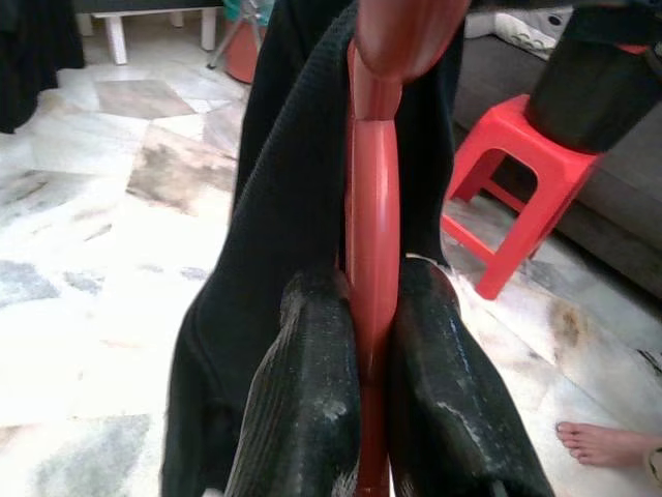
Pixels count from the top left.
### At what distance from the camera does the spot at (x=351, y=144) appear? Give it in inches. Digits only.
3.1

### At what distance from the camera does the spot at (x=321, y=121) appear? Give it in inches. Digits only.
3.7

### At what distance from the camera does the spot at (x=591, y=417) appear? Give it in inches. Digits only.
38.9

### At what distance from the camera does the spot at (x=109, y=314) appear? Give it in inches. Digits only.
33.1

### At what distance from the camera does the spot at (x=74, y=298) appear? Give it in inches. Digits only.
33.1

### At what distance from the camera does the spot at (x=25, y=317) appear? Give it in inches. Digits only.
31.4

